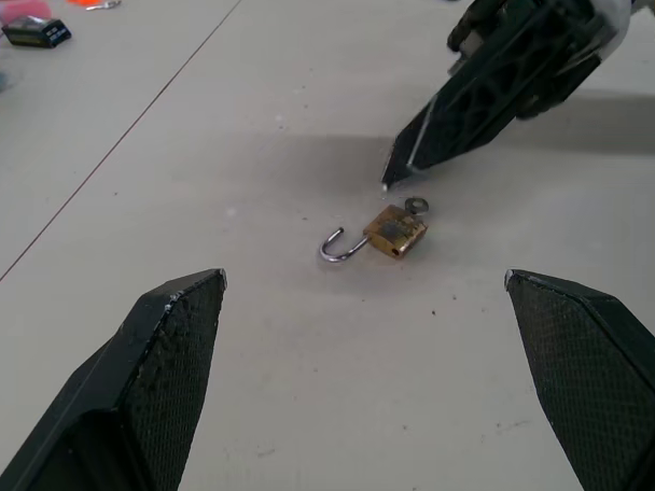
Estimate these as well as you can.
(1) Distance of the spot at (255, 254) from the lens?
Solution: 8.3 inches.
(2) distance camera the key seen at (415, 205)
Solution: 8.8 inches.
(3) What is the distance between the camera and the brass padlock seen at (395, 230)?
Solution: 8.3 inches.
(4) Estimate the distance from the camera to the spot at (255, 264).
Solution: 8.1 inches.
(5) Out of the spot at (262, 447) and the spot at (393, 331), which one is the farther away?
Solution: The spot at (393, 331).
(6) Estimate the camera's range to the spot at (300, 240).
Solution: 8.4 inches.
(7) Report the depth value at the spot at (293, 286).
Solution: 7.7 inches.
